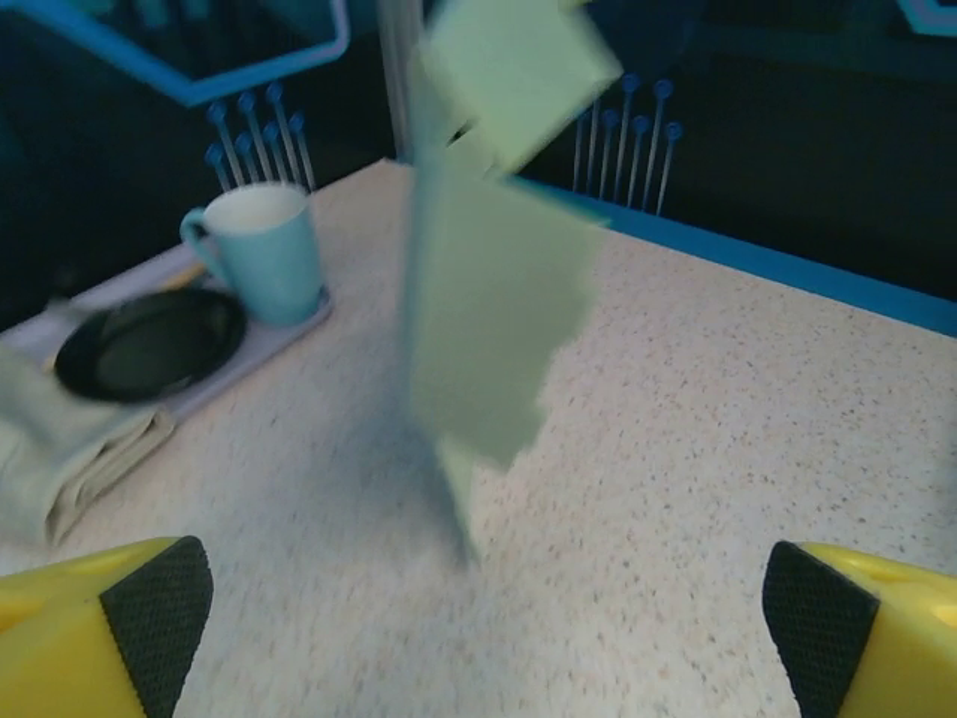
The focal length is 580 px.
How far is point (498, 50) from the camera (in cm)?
13.9
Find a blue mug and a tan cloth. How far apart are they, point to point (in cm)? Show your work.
Blue mug: at (260, 231), depth ≈ 44.2 cm
Tan cloth: at (68, 448), depth ≈ 38.5 cm
Offset across the image ≈ 19.1 cm
Depth offset = 44.2 - 38.5 = 5.7 cm
Total distance = sqrt(offset across the image^2 + depth offset^2) = sqrt(19.1^2 + 5.7^2) = 19.9 cm
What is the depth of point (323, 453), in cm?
41.1
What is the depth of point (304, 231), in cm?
47.1
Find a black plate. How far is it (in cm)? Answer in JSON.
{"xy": [141, 350], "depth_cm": 48.8}
